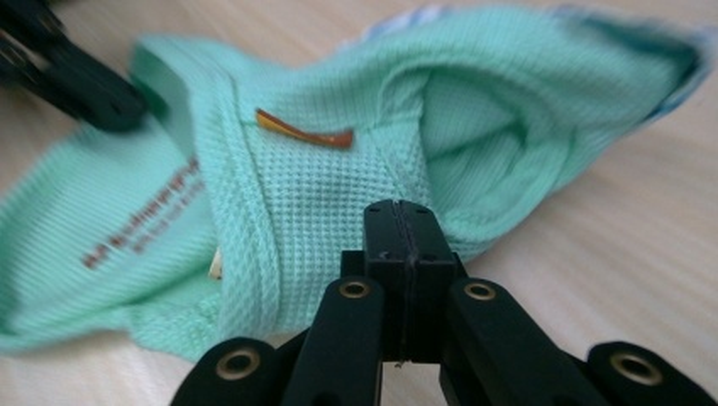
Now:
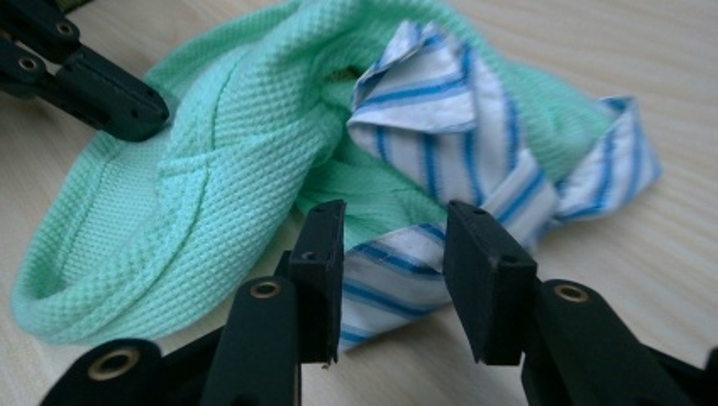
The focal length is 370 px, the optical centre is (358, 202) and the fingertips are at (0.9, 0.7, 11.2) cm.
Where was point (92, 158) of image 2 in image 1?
[69, 146]
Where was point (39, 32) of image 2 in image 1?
[26, 28]
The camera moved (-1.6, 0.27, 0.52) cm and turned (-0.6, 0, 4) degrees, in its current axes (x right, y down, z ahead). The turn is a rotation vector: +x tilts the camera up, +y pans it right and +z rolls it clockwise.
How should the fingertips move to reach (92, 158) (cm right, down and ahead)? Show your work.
Match in image 1: (69, 146)
Lens distortion: small
Corrected for the turn = (69, 146) rotated by (0.6, 0, -4) degrees = (65, 162)
Shift in x = 65 - 92 = -27 px
Pixels from centre = 65 - 358 = -293 px
Depth = (focal length × move right - pixels from centre × move ahead) / shift = (370 × (-1.6) - (-293) × 0.52) / (-27) = (-592 - (-152.36)) / (-27) = -439.64 / (-27) = 16.3 cm
Right of the camera ≈ -11.9 cm
Down from the camera ≈ -2.0 cm
Offset = (right, down, depth) - fingertips = (-11.9, -2.0, 16.3) - (0.9, 0.7, 11.2) = (-12.8, -2.7, 5.1) cm
Between the fingers? no
